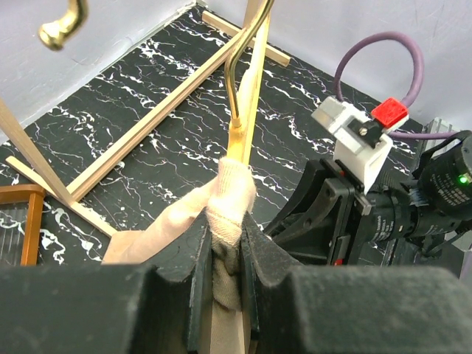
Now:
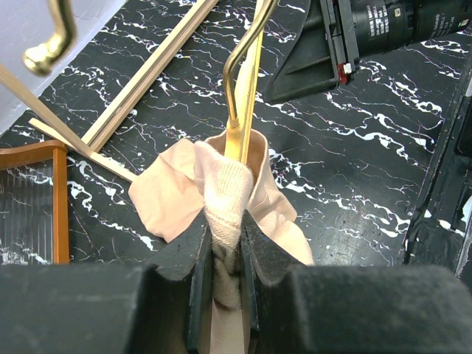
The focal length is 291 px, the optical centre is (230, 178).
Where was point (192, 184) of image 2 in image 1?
hidden
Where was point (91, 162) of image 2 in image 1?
[70, 211]
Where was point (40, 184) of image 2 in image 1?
[8, 229]
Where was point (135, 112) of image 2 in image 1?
[122, 164]
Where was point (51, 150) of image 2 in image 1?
[28, 194]
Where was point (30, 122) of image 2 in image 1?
[7, 159]
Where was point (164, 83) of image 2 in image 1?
[154, 140]
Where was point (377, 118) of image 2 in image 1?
hidden
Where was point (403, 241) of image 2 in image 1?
hidden
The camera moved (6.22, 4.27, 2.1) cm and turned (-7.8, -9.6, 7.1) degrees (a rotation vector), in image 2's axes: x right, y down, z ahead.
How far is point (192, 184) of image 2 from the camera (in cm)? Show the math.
In image 1: hidden, so can't triangulate
Depth: about 44.9 cm
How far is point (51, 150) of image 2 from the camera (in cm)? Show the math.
In image 1: (28, 194)
Lens distortion: small
Corrected for the turn = (28, 194) rotated by (7.8, 9.6, -7.1) degrees = (94, 174)
Disparity in x = 94 - 51 = 43 px
Pixels from centre = 94 - 230 = -136 px
Depth = (focal length * move right - pixels from centre * move ahead) / disparity = (291 * 6.22 - (-136) * 2.1) / 43 = (1810.02 - (-285.6)) / 43 = 2095.62 / 43 = 48.7 cm
